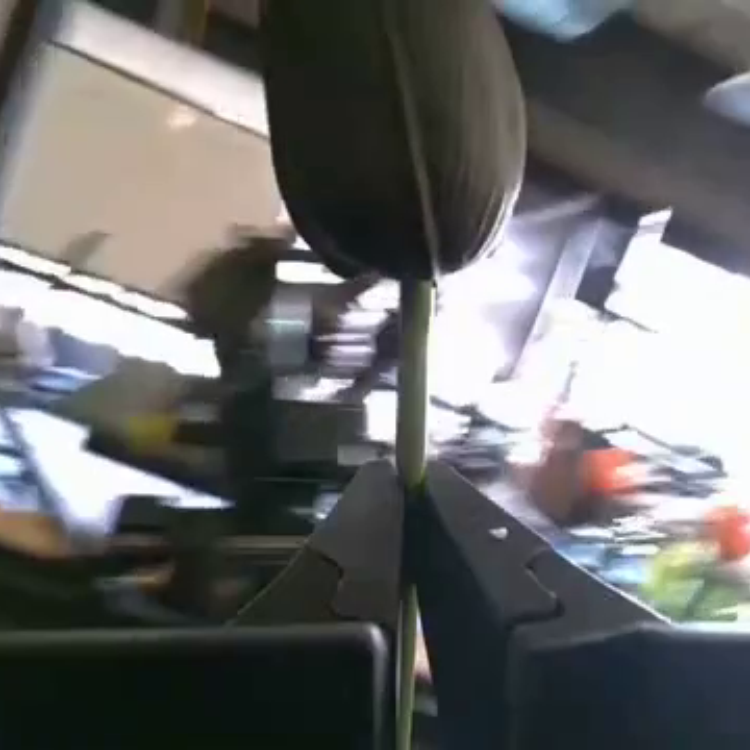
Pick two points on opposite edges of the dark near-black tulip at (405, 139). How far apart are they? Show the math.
True size ≈ 3.9 cm
Edges: (271, 139), (523, 139)
Apparent size = 523 - 271 = 252 px
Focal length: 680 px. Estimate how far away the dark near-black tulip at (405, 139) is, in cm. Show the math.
Depth = focal length · true size / apparent size = 680 · 3.9 / 252 = 10.5 cm
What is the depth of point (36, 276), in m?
3.103
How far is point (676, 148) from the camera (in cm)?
344.3
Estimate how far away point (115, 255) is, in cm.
318.4
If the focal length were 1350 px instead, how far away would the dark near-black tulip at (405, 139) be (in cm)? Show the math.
Depth = focal length · true size / apparent size = 1350 · 3.9 / 252 = 20.9 cm
